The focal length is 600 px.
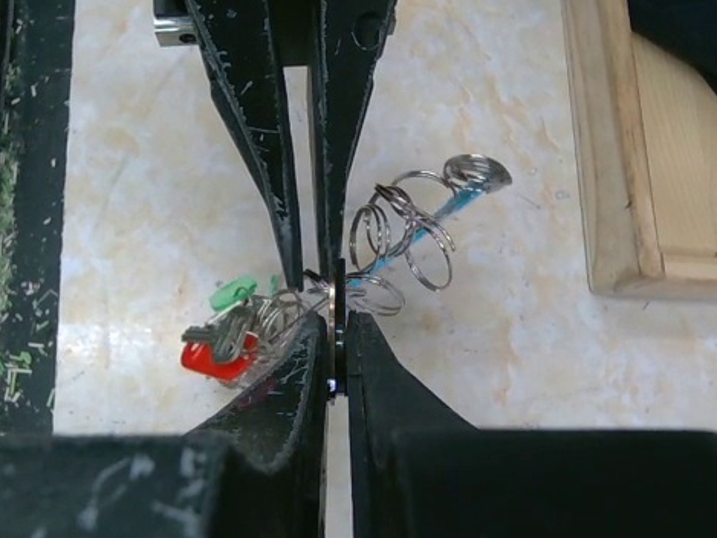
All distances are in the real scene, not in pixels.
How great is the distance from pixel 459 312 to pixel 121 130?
230 millimetres

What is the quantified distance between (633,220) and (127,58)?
0.32 meters

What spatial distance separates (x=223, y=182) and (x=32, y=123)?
11.9 cm

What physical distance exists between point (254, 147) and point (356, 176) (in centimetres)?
21.8

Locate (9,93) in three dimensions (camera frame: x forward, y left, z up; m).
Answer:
(0.351, 0.208, 0.104)

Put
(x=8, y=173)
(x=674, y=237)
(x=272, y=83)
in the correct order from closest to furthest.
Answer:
1. (x=272, y=83)
2. (x=8, y=173)
3. (x=674, y=237)

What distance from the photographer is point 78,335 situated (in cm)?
32.3

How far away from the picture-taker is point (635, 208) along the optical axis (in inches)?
13.62

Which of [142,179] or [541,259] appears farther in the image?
[541,259]

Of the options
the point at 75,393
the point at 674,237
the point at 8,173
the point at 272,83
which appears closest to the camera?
the point at 272,83

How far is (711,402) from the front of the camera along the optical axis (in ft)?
1.28

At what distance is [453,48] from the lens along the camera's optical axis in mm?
407

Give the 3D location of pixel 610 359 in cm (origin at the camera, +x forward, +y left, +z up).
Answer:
(38.1, -16.0, -5.8)

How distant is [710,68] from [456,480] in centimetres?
47.8

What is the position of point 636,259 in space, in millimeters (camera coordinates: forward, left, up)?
(341, -159, 6)

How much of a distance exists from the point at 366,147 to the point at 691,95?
25.2 centimetres

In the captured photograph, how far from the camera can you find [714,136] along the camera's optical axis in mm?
428

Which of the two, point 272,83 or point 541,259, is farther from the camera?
point 541,259

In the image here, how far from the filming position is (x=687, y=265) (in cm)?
34.4

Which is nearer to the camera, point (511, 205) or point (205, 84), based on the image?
point (205, 84)

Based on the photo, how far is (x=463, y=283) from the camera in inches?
14.66

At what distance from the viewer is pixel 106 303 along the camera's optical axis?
32.9cm

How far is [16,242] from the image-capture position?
0.34m
